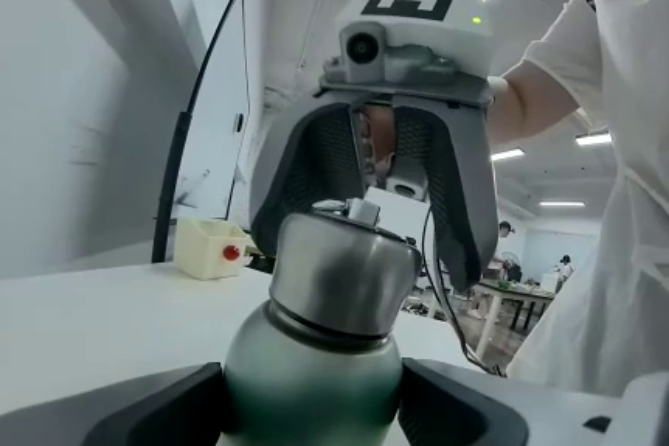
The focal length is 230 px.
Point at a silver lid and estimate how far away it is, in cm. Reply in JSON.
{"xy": [342, 275], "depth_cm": 7.7}
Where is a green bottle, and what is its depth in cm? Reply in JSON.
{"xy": [311, 423], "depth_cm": 7.1}
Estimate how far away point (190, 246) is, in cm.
40.8
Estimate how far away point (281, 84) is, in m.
3.442
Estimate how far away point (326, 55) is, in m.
2.697
